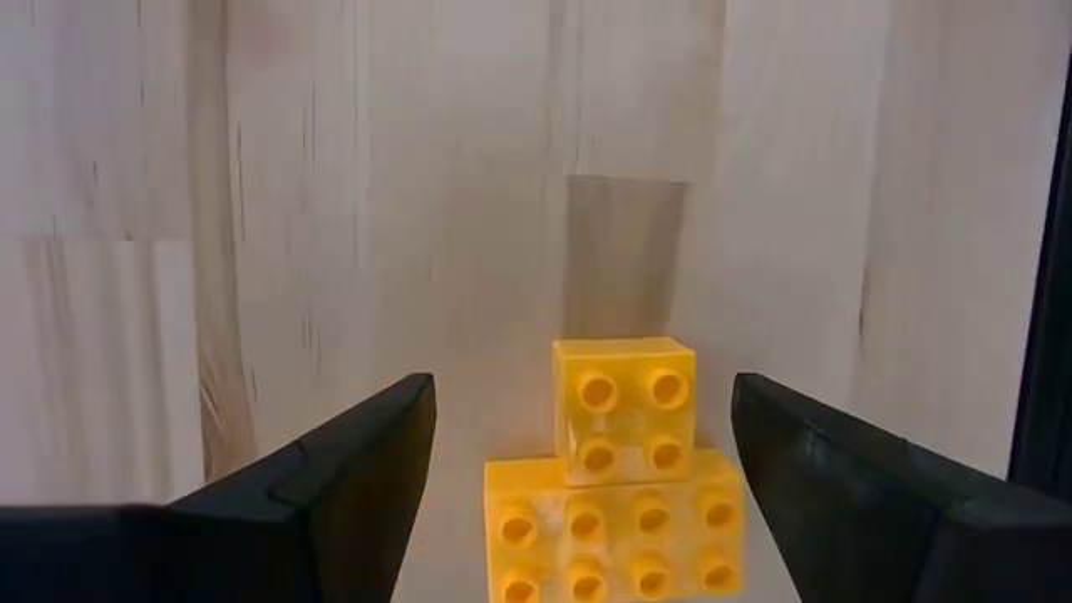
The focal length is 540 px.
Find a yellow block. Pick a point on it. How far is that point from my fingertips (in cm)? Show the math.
Where the fingertips would meet: at (589, 401), depth ≈ 11.0 cm
Yellow block: at (623, 541), depth ≈ 12.9 cm
Forward = object depth - fingertip depth = 12.9 - 11.0 = 1.9 cm
Right of the fingertips ≈ 1.0 cm
Down from the fingertips ≈ 3.7 cm
Distance = √(forward² + right² + down²) = √(1.9² + 1.0² + 3.7²) = 4.3 cm
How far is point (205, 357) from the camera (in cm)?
13.8
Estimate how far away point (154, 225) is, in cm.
13.2
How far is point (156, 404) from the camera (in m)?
0.14
